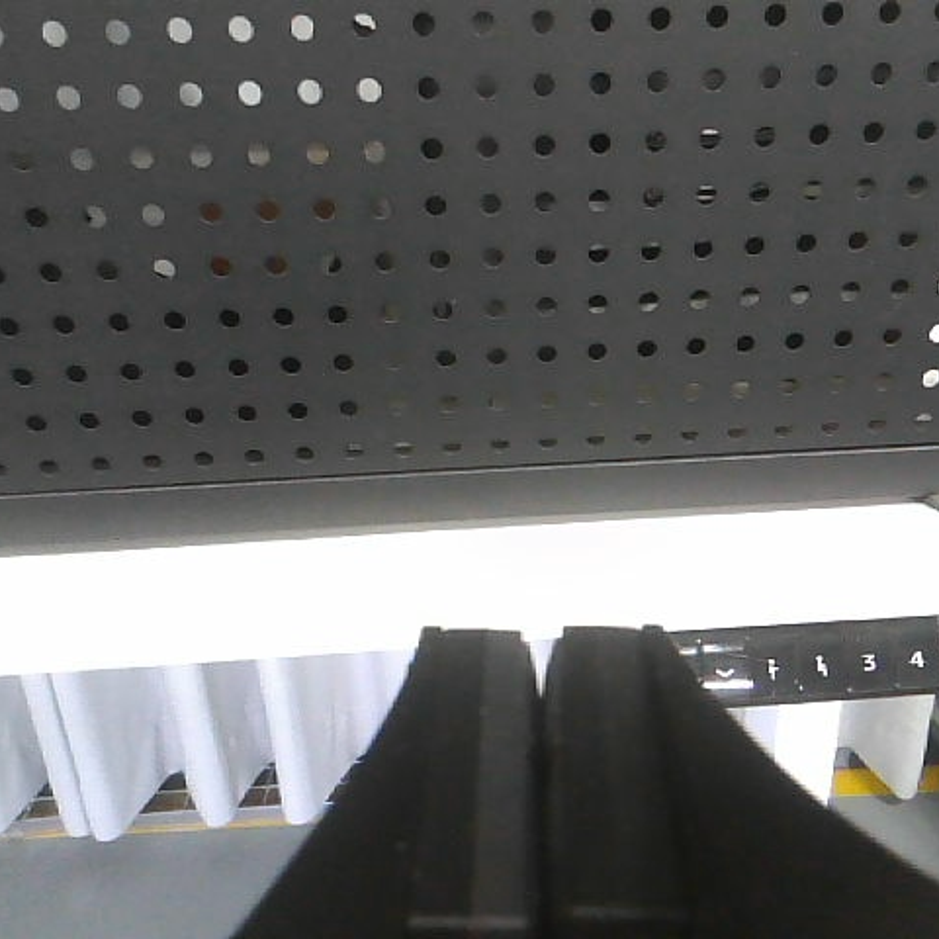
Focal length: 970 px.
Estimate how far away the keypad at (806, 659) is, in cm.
32.3
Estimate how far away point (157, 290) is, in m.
0.286
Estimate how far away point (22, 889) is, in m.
1.183
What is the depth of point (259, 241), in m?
0.281
